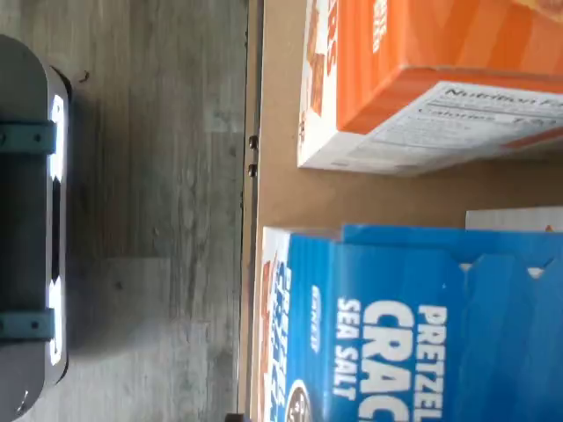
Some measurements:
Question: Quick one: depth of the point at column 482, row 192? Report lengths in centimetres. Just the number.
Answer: 33.5

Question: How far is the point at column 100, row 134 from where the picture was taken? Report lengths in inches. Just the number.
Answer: 40.0

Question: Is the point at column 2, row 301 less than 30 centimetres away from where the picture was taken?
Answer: No.

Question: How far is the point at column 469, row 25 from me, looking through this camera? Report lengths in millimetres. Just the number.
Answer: 118

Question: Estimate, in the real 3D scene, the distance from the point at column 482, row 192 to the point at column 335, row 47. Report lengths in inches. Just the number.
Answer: 6.9

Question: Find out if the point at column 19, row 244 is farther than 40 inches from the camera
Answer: No.

